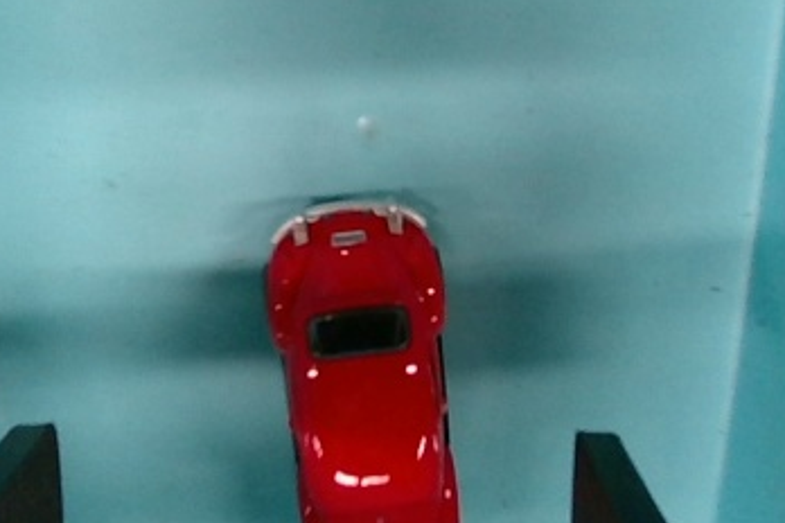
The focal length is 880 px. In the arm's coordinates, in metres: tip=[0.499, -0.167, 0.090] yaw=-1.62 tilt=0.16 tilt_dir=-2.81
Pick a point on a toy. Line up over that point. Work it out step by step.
Toy: pixel (366, 406)
Spot straight below the gripper: (323, 338)
Error right in the picture ≈ 0.010 m
Error up in the picture ≈ -0.017 m
Picture right, in the arm's axes = (cos(yaw), sin(yaw)) = (cos(-1.62), sin(-1.62)) = (-0.049, -0.999)
Picture up, in the arm's axes = (-sin(yaw), cos(yaw)) = (0.999, -0.049)
Move = error right × picture right + error up × picture up = 0.010 × (-0.049, -0.999) + (-0.017) × (0.999, -0.049) = (-0.017, -0.009) m
New position = tip + move = (0.499, -0.167) + (-0.017, -0.009) = (0.482, -0.176) m
Distance to move = √((-0.017)² + (-0.009)²) = 0.019 m
Lined up before the move (within 0.02 m)? 0.019 < 0.02, so yes
